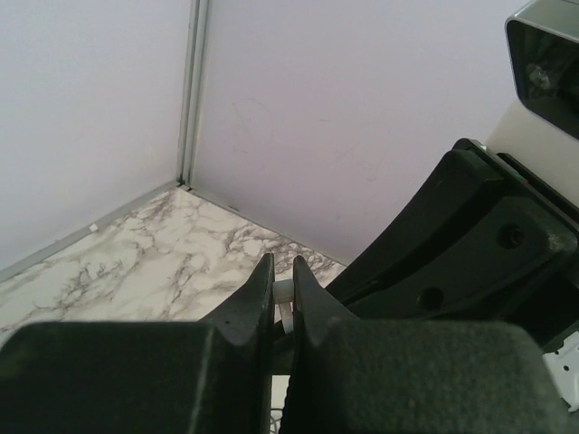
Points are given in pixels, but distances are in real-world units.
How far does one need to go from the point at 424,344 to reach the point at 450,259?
0.10 meters

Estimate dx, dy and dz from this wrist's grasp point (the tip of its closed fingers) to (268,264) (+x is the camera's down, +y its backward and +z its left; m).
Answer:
(-0.001, 0.019, 0.001)

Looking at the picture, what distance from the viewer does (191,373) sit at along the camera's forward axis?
31mm

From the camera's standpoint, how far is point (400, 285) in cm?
13.4

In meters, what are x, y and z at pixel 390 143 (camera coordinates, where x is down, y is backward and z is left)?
(-0.149, -0.705, -0.202)

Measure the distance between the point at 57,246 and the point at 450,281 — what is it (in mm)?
690

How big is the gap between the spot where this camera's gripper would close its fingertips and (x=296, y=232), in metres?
0.73

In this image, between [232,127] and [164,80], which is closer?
[164,80]

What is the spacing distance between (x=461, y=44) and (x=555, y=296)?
60.1cm

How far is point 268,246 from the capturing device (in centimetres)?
76.4

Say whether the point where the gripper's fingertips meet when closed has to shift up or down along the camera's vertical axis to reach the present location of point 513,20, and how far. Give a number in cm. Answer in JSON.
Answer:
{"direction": "up", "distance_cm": 7.9}

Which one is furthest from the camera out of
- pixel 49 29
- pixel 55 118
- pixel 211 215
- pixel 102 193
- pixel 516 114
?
pixel 211 215

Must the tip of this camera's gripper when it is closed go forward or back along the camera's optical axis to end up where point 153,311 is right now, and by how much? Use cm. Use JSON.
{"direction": "forward", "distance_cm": 41.0}

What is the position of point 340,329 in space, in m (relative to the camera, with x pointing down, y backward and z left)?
(0.011, -0.033, -0.005)

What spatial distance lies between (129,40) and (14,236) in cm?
38.6

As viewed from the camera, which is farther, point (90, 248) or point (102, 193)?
point (102, 193)

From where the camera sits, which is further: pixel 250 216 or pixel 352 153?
pixel 250 216

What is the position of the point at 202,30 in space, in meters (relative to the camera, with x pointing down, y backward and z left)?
(-0.397, -0.743, 0.184)

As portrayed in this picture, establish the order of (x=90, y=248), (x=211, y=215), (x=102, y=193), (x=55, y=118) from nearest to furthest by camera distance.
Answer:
(x=55, y=118)
(x=90, y=248)
(x=102, y=193)
(x=211, y=215)

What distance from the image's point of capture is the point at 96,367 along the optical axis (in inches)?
1.22

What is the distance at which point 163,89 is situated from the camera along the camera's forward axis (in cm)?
74.8

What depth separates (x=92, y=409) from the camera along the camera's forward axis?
29mm

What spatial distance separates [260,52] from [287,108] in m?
0.12

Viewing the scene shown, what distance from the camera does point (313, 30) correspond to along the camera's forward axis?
2.199 feet

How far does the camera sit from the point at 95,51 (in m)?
0.57

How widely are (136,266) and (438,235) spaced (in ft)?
1.96

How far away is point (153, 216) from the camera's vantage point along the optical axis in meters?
0.75
